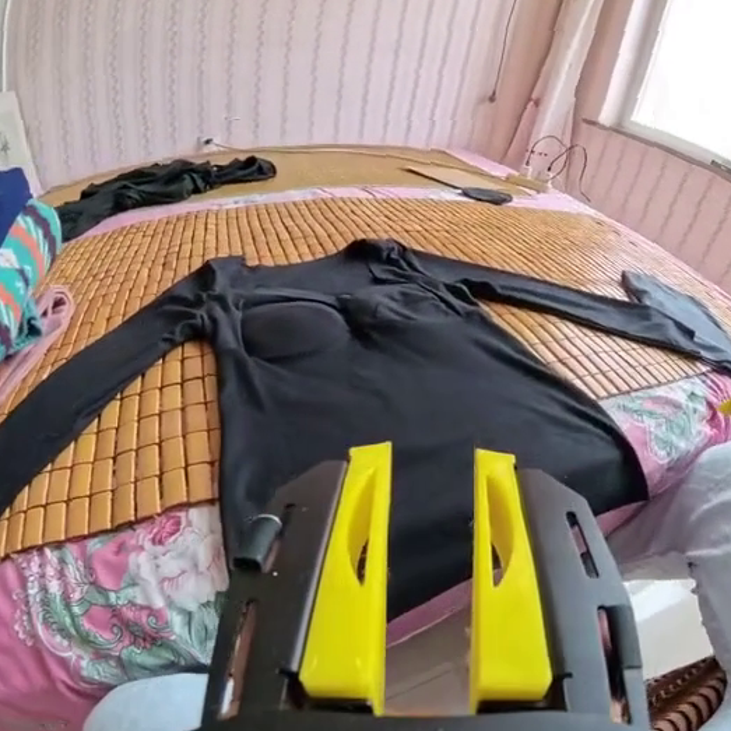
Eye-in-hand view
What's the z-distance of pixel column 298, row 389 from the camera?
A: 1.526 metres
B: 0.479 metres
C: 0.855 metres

B

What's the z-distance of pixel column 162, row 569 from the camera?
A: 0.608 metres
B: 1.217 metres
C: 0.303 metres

C

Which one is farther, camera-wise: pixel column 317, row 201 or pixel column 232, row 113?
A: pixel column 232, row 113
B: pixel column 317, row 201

A

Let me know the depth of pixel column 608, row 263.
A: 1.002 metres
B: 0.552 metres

A

